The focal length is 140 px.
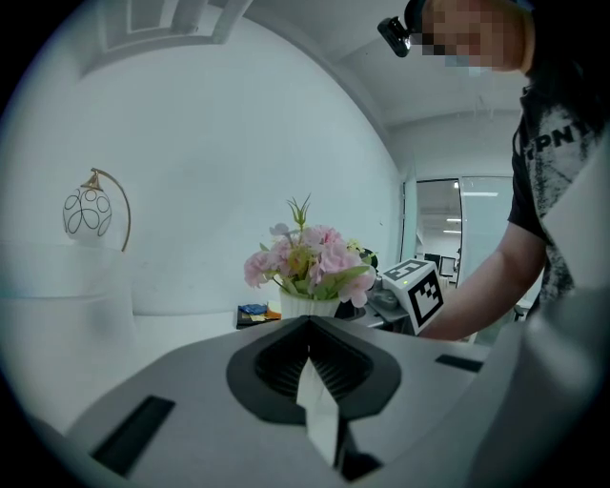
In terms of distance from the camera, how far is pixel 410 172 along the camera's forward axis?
190.1cm

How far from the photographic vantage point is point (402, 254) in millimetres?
2001

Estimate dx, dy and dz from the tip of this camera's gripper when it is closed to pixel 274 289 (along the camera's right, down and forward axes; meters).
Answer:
(-0.148, 0.148, 0.519)

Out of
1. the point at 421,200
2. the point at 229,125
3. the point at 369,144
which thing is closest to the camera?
the point at 229,125

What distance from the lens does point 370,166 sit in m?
1.198

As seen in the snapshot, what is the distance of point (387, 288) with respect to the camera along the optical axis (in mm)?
181

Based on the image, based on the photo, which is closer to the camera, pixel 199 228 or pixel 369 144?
pixel 199 228

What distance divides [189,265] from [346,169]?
3.460 ft

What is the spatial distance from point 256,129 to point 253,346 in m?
0.721

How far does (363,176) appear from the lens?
1.108m

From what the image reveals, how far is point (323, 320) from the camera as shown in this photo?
0.319 feet

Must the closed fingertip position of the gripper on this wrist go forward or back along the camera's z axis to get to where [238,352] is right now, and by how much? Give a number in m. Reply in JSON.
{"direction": "back", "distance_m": 0.056}

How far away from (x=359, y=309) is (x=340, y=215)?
31.74 inches

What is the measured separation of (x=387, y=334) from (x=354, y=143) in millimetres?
1325

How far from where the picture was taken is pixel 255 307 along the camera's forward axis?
0.527 m

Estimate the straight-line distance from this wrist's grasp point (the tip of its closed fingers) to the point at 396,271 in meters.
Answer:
0.152

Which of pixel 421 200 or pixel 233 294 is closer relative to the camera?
pixel 233 294

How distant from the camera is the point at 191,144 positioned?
0.350m

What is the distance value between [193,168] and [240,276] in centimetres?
42.5

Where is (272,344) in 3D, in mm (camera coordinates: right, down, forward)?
(-17, 51, 64)

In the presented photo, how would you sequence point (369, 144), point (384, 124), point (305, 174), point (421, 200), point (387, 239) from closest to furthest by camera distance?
1. point (305, 174)
2. point (369, 144)
3. point (387, 239)
4. point (384, 124)
5. point (421, 200)

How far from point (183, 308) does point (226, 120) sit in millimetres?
708

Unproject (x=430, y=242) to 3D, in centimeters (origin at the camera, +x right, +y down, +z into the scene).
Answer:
(258.3, -5.0, 244.6)

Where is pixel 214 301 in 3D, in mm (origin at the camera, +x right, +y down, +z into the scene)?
(-333, 208, 457)

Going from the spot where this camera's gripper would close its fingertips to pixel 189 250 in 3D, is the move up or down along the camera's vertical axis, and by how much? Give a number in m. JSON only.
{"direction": "up", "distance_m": 0.036}

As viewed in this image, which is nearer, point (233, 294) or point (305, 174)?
point (233, 294)

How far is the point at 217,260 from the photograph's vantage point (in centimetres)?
46.1
